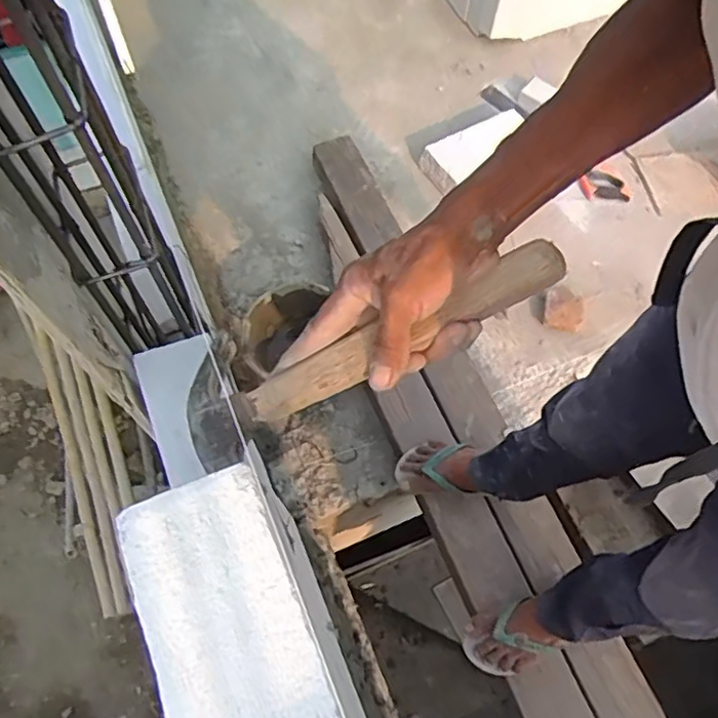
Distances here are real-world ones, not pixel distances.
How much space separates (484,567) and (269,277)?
2.788 ft

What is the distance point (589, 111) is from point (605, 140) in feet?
0.080

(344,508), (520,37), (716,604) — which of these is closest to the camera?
(716,604)

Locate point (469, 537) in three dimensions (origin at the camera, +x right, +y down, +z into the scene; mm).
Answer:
(220, 358, 1260)

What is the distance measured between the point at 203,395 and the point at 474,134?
54.53 inches

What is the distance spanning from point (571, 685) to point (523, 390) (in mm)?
605

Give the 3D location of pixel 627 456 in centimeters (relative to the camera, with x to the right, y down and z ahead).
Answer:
(34.5, 12.6, 81.1)

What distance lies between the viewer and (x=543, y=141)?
0.410 meters

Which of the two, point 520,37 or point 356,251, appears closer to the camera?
point 356,251

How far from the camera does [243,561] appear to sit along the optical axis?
0.313 metres

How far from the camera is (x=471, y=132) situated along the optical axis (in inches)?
64.02

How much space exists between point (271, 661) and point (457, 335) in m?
0.244

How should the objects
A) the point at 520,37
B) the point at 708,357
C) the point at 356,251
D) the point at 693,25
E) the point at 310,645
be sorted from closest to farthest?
the point at 310,645, the point at 693,25, the point at 708,357, the point at 356,251, the point at 520,37

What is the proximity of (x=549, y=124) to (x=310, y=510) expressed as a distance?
107.3 centimetres

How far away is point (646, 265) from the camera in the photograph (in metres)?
1.553

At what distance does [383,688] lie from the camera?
132.3cm

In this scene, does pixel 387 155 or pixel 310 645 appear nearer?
pixel 310 645

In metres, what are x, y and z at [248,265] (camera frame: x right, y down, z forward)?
(-0.275, -0.234, 1.575)

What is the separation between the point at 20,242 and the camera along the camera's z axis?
0.434m

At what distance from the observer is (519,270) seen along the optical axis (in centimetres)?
44.6

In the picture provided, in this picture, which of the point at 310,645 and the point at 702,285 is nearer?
the point at 310,645

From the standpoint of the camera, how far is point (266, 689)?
0.948ft

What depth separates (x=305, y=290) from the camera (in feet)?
4.666
